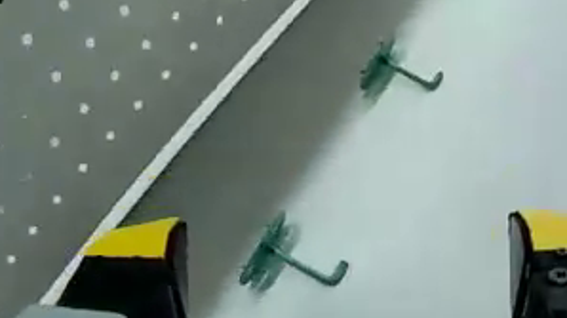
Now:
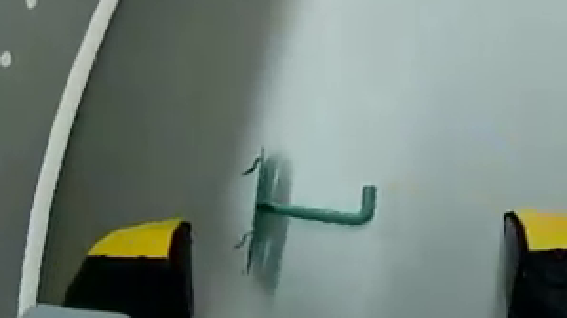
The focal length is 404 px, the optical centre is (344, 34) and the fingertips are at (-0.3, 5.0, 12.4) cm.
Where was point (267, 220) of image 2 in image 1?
[269, 259]
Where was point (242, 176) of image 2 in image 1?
[261, 229]
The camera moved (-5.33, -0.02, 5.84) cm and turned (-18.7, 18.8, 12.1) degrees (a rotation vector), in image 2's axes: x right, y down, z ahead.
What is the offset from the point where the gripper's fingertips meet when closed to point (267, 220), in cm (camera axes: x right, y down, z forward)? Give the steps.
Same point in image 1: (269, 259)
Lens distortion: noticeable, but triangulation still works here
Corrected for the turn = (269, 259) rotated by (18.7, -18.8, -12.1) degrees = (174, 145)
Shift in x = 174 - 267 = -93 px
Pixels from centre = 174 - 344 = -170 px
Depth = (focal length * move right - pixels from centre * move ahead) / shift = (404 * (-5.33) - (-170) * 5.84) / (-93) = (-2153.32 - (-992.8)) / (-93) = -1160.52 / (-93) = 12.5 cm
Right of the camera ≈ -2.6 cm
Down from the camera ≈ 6.3 cm
From the fingertips = (right, down, depth) - fingertips = (-2.6, 6.3, 12.5) - (-0.3, 5.0, 12.4) = (-2.3, 1.3, 0.1) cm
Between the fingers? maybe
